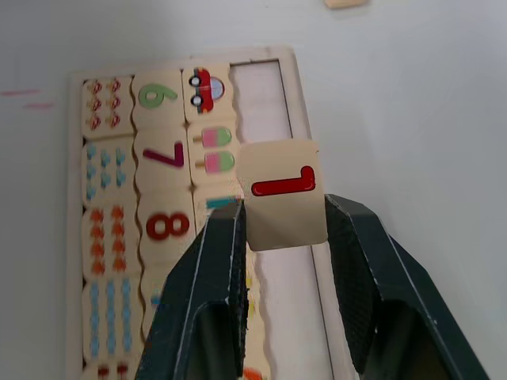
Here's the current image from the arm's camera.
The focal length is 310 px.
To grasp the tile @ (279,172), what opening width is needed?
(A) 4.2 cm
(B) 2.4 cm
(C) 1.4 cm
B
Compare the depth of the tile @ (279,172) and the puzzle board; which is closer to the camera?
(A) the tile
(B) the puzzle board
A
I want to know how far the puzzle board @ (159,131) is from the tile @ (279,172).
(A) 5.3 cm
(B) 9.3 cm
B
